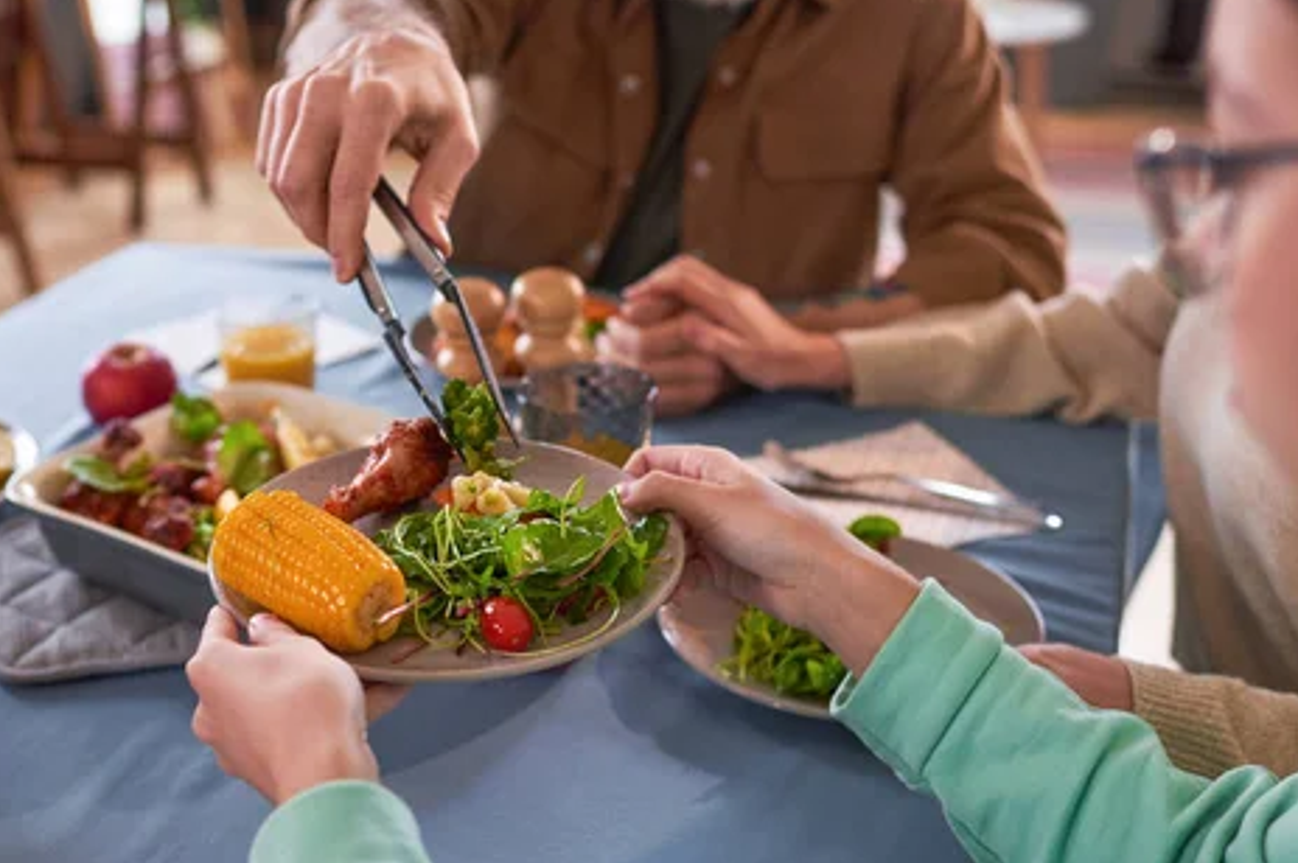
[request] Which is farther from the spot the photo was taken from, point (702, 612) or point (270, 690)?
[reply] point (702, 612)
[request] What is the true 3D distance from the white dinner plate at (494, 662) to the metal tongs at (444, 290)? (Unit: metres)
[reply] Straight line: 0.27 meters.
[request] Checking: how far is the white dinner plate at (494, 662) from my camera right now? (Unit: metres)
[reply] Maybe 1.19 meters.
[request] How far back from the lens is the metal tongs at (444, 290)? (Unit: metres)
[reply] Maybe 1.37 meters.
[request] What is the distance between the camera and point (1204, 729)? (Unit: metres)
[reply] 1.31 meters or so.
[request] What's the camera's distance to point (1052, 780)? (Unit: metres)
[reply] Estimated at 1.20 meters.
